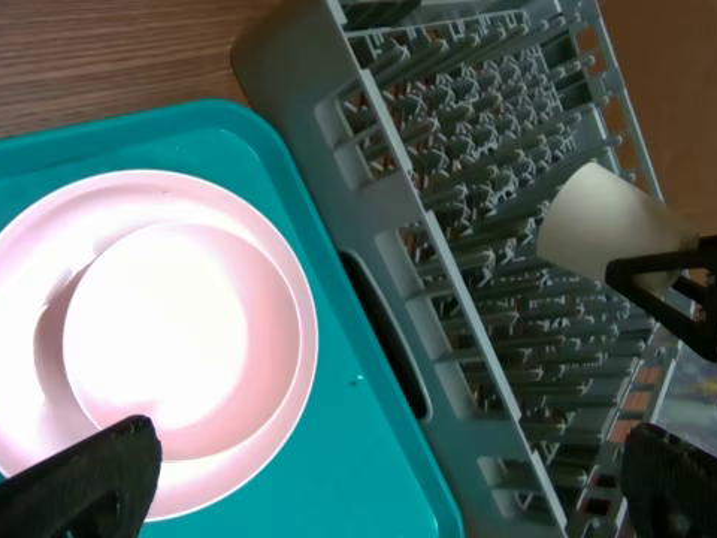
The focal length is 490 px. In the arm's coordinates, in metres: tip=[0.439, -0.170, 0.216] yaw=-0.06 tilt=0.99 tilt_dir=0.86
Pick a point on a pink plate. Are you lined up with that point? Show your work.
Pink plate: pixel (184, 342)
Going straight down, the gripper lands at: (102, 415)
Gap right in the picture ≈ 0.038 m
Gap up in the picture ≈ 0.040 m
Picture right, in the arm's axes = (cos(yaw), sin(yaw)) = (cos(-0.06), sin(-0.06)) = (0.998, -0.060)
Picture up, in the arm's axes = (-sin(yaw), cos(yaw)) = (0.060, 0.998)
Move = gap right × picture right + gap up × picture up = 0.038 × (0.998, -0.060) + 0.040 × (0.060, 0.998) = (0.040, 0.038) m
Goal = tip + move = (0.439, -0.170) + (0.040, 0.038) = (0.479, -0.132) m
Length of the move = √(0.040² + 0.038²) = 0.055 m
Lined up (within 0.02 m)? 0.055 ≥ 0.02, so no
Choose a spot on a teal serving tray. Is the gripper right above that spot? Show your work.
Teal serving tray: pixel (350, 483)
Going straight down, the gripper lands at: (102, 415)
Gap right in the picture ≈ 0.169 m
Gap up in the picture ≈ -0.048 m
Picture right, in the arm's axes = (cos(yaw), sin(yaw)) = (cos(-0.06), sin(-0.06)) = (0.998, -0.060)
Picture up, in the arm's axes = (-sin(yaw), cos(yaw)) = (0.060, 0.998)
Move = gap right × picture right + gap up × picture up = 0.169 × (0.998, -0.060) + (-0.048) × (0.060, 0.998) = (0.166, -0.058) m
Goal = tip + move = (0.439, -0.170) + (0.166, -0.058) = (0.605, -0.228) m
Length of the move = √(0.166² + (-0.058)²) = 0.176 m
Lined up (within 0.02 m)? 0.176 ≥ 0.02, so no
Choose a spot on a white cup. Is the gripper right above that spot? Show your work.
White cup: pixel (608, 223)
Going straight down, the gripper lands at: (102, 415)
Gap right in the picture ≈ 0.240 m
Gap up in the picture ≈ 0.125 m
Picture right, in the arm's axes = (cos(yaw), sin(yaw)) = (cos(-0.06), sin(-0.06)) = (0.998, -0.060)
Picture up, in the arm's axes = (-sin(yaw), cos(yaw)) = (0.060, 0.998)
Move = gap right × picture right + gap up × picture up = 0.240 × (0.998, -0.060) + 0.125 × (0.060, 0.998) = (0.247, 0.110) m
Goal = tip + move = (0.439, -0.170) + (0.247, 0.110) = (0.686, -0.060) m
Length of the move = √(0.247² + 0.110²) = 0.270 m
Lined up (within 0.02 m)? 0.270 ≥ 0.02, so no
